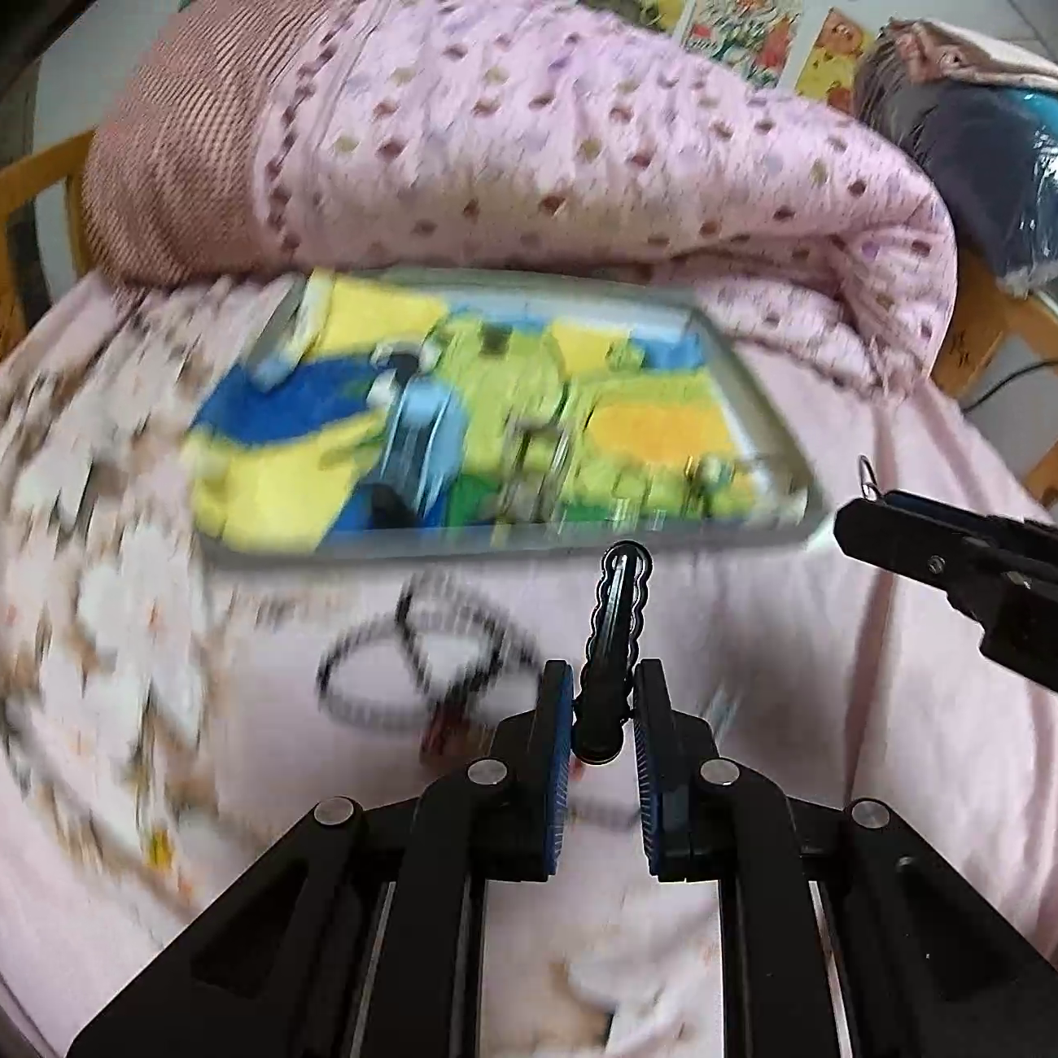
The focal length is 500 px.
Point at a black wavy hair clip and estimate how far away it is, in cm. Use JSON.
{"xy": [617, 636], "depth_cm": 12.3}
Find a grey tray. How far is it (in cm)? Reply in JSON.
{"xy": [759, 404], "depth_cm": 34.7}
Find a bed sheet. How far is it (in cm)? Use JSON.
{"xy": [879, 652], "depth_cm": 26.3}
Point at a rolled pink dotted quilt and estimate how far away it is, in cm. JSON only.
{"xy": [578, 139], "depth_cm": 28.3}
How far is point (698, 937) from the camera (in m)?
0.15
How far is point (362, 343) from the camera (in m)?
0.32
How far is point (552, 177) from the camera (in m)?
0.30
